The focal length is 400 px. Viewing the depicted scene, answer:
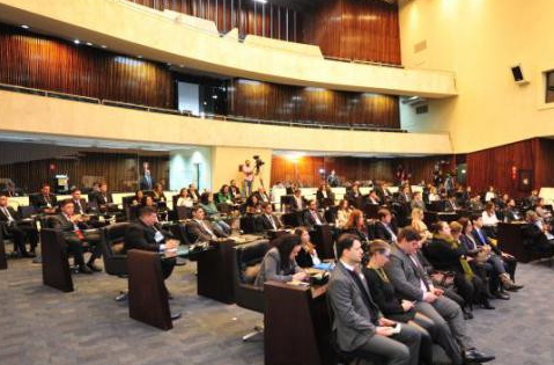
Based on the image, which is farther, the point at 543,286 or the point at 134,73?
the point at 134,73

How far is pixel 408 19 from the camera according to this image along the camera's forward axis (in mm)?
20187

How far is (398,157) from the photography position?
20.9 meters

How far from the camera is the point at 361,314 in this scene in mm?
2835

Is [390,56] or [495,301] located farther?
[390,56]

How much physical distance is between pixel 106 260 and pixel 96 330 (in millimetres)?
1054

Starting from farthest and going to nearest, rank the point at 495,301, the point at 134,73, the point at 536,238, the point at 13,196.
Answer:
the point at 134,73
the point at 13,196
the point at 536,238
the point at 495,301

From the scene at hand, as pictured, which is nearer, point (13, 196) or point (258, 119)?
point (13, 196)

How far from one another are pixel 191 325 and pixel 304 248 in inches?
57.6

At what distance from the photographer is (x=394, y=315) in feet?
10.3

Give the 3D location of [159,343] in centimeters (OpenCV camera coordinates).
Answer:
(-111, 153, 384)

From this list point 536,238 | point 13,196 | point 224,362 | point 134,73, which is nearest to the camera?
point 224,362

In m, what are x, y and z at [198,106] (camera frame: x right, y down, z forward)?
(-3.37, -3.30, 17.93)

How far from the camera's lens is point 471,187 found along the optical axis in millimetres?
17524

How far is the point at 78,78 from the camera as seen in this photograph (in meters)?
13.3

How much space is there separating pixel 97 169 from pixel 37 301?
31.3 feet

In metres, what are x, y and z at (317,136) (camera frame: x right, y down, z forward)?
(1.77, -1.96, 17.10)

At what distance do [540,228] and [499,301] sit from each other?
2.67 m

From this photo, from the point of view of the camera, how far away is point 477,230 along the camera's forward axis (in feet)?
18.1

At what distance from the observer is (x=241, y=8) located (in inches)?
773

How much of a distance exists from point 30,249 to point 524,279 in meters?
9.22

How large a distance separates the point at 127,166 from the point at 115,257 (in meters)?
10.2

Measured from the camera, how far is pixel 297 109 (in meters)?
18.3
